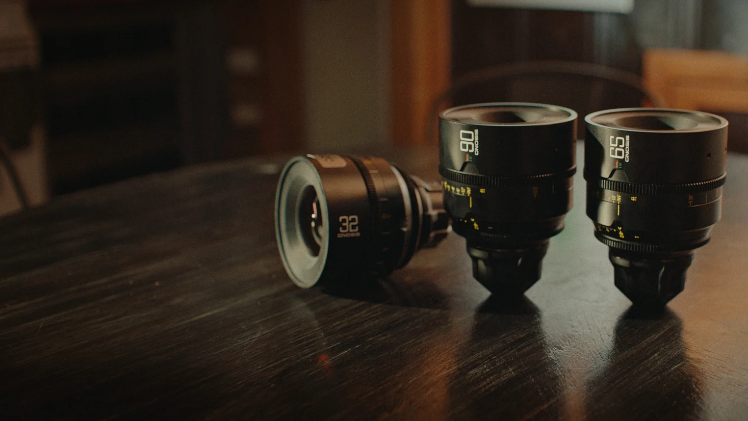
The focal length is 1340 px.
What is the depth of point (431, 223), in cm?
96.3
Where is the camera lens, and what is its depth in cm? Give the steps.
Pixel: (653, 193)
Endpoints: (647, 303), (657, 109)
Span in pixels = sqrt((657 - 647)^2 + (303 - 109)^2) = 194 px
True span ≈ 12.6 cm
Depth = focal length * true span / span in pixels = 1340 * 12.6 / 194 = 87.0 cm
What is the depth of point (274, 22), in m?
2.528
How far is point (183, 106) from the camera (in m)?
2.321
